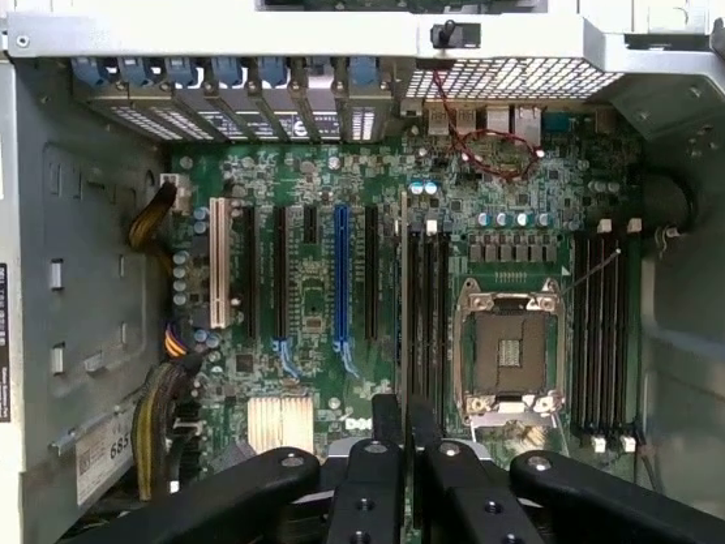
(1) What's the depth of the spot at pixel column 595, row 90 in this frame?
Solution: Close to 27.0 centimeters.
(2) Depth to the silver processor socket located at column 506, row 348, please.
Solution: It's roughly 35.7 centimeters from the lens.
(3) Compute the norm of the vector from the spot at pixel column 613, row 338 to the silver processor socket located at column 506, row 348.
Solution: I get 7.5 centimeters.
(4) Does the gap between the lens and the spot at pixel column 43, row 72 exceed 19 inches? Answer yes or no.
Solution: No
